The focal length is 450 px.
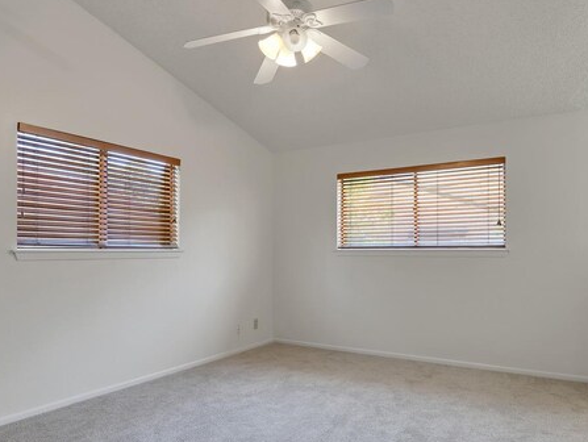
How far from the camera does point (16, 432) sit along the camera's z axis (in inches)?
107

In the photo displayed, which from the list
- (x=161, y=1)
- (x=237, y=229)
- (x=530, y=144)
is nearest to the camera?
(x=161, y=1)

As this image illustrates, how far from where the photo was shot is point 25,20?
3.17m

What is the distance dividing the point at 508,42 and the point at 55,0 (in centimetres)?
324

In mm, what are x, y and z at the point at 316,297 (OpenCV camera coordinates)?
(255, 879, 5076)

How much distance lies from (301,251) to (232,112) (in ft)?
5.61

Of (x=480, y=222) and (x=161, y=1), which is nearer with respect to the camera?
(x=161, y=1)

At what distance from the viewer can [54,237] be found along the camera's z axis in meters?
3.30

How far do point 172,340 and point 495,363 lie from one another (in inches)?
117

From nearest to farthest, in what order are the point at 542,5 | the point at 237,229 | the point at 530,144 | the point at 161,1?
the point at 542,5
the point at 161,1
the point at 530,144
the point at 237,229

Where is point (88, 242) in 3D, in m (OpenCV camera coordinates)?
(-1.60, 0.18, 3.54)

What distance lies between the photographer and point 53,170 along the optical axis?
332 centimetres

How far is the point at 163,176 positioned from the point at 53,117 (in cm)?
108

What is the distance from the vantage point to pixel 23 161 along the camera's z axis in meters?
3.15

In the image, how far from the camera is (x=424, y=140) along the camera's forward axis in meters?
4.54

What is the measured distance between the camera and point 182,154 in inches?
169

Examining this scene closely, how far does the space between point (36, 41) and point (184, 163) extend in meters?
1.51

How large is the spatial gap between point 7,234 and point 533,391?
398 cm

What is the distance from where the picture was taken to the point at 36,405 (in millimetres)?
3049

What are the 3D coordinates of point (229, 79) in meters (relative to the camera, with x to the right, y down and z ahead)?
(-0.58, -1.27, 4.16)

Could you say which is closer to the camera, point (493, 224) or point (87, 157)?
point (87, 157)

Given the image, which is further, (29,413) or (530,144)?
(530,144)

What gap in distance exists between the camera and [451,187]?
442cm
